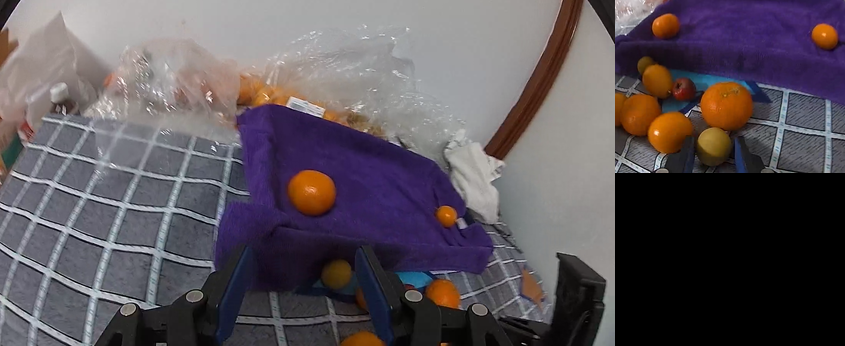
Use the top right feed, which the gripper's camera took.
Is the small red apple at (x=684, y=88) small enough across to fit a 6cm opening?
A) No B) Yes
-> B)
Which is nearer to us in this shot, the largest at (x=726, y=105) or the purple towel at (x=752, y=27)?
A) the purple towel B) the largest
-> B)
